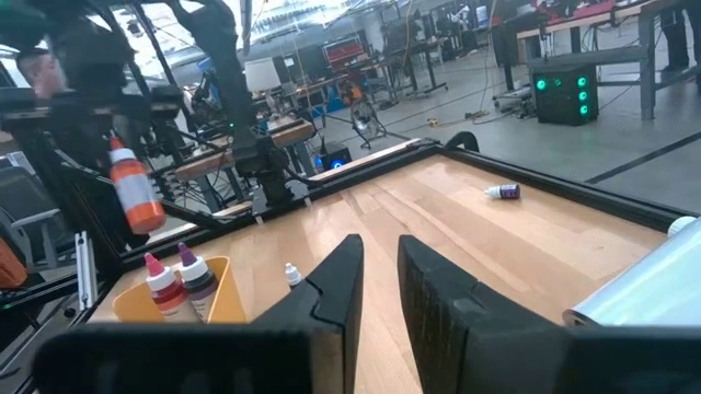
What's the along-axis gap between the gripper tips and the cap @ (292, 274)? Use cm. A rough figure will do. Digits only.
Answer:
28
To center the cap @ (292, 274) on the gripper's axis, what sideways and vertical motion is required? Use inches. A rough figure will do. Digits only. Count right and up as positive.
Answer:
(-3, -7)
